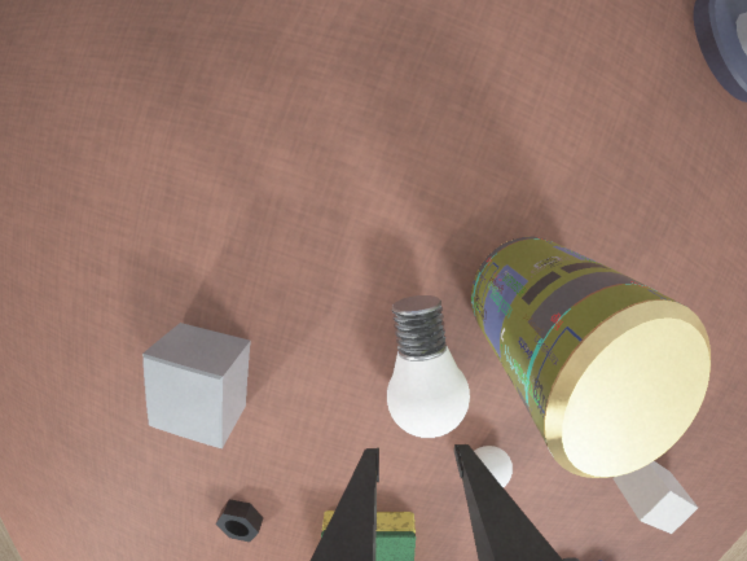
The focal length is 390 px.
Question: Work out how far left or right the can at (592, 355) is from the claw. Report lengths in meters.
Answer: right by 0.044

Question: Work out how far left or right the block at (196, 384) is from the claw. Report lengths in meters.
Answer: left by 0.109

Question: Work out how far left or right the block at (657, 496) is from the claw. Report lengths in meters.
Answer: right by 0.187

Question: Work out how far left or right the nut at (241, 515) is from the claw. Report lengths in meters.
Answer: left by 0.124

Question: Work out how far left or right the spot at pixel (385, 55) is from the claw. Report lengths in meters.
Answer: left by 0.012

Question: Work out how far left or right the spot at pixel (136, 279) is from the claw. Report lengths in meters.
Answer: left by 0.169

